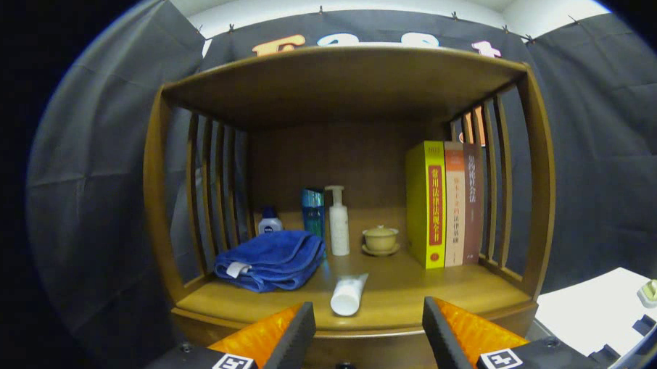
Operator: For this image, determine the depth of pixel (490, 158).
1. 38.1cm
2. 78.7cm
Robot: 1. 38.1cm
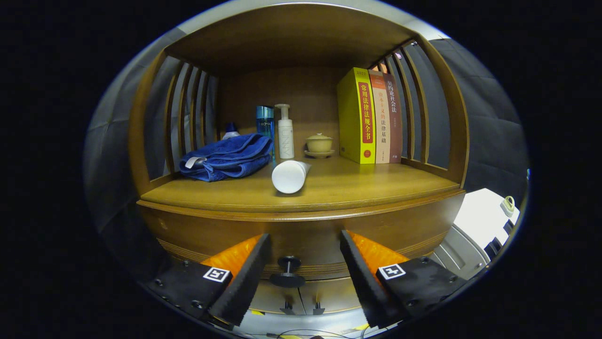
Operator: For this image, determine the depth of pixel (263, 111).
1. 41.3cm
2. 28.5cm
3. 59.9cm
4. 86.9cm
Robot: 1. 41.3cm
